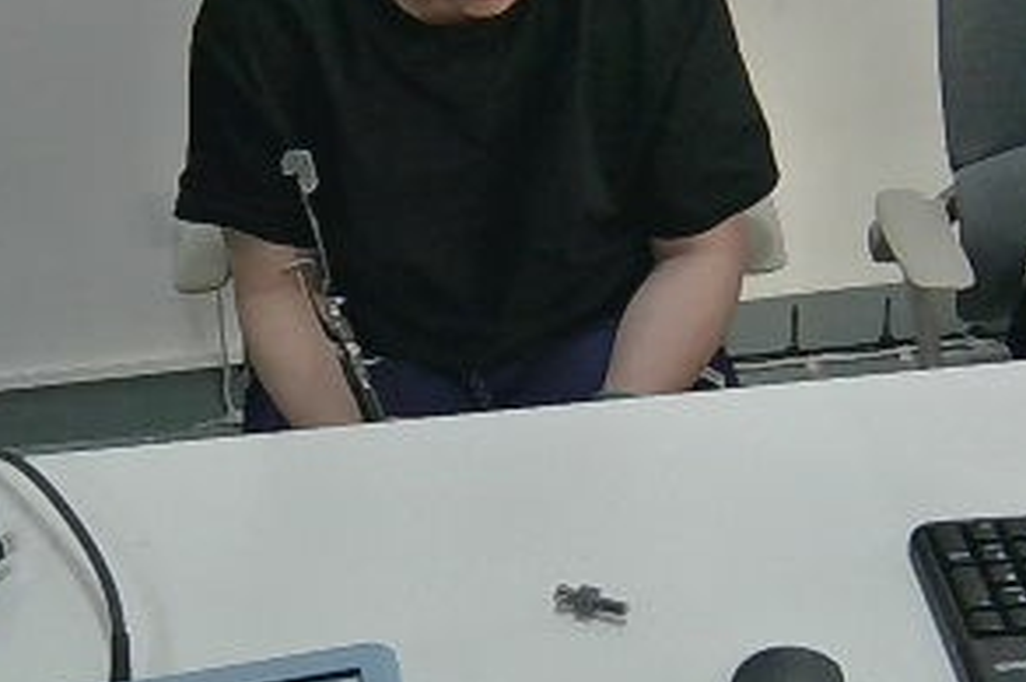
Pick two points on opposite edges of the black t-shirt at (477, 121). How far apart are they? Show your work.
True size ≈ 48.9 cm
Edge pixels: (191, 110), (768, 133)
Size in pixels = √((768 - 191)² + (133 - 110)²) = 577 px
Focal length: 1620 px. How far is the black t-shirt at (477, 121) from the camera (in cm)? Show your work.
Distance from the camera = focal length · true size / size in pixels = 1620 · 48.9 / 577 = 137.3 cm
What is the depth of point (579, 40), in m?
1.289
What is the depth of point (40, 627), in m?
0.793
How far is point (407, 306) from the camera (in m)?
1.423
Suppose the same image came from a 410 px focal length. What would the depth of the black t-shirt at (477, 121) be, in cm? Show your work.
Distance from the camera = focal length · true size / size in pixels = 410 · 48.9 / 577 = 34.7 cm
